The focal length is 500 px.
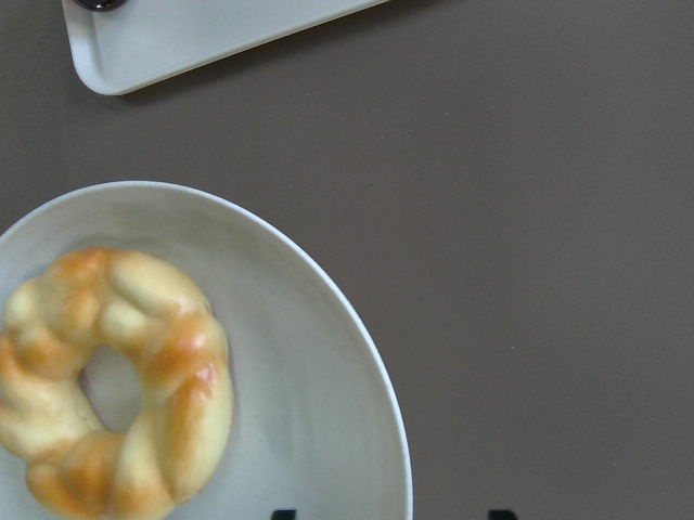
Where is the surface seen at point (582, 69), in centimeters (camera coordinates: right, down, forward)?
(13.2, -10.7, 28.3)

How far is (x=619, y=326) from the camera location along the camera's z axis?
28.4cm

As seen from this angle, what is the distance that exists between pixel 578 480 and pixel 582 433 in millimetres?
28

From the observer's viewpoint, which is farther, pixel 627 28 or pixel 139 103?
pixel 139 103

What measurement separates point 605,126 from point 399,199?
12.3cm

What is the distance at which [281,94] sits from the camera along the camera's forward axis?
336 mm

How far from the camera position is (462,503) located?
1.035ft

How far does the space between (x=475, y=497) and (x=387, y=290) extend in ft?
0.459

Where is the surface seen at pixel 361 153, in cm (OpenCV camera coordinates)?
(0.9, -6.8, 32.2)

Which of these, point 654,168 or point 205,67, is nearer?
point 654,168

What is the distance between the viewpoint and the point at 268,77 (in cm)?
33.8

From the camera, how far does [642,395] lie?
0.283 metres

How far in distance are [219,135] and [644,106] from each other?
264 mm

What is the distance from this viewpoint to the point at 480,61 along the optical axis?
29.8 centimetres

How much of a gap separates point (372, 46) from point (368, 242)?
0.406 feet

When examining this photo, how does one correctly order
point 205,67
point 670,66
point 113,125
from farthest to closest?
point 113,125, point 205,67, point 670,66

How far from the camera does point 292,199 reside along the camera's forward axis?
0.338 metres

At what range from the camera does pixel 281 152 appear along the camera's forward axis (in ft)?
1.109

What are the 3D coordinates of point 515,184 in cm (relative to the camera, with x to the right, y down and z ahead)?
(9.9, -4.4, 29.6)

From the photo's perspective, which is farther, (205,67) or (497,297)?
(205,67)

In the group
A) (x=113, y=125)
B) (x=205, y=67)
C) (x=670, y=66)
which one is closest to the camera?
(x=670, y=66)

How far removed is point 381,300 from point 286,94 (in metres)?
0.151

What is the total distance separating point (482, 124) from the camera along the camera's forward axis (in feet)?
0.984
